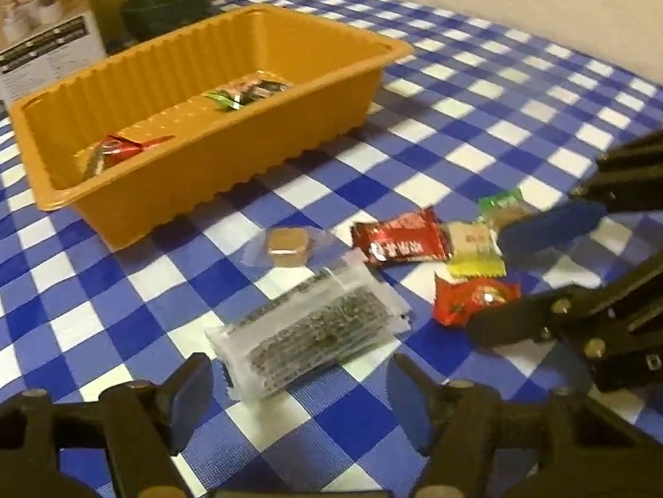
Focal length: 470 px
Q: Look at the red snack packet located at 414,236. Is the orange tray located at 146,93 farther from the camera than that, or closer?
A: farther
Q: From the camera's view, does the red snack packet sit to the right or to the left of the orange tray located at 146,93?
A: right
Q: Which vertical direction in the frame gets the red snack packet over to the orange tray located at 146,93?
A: up
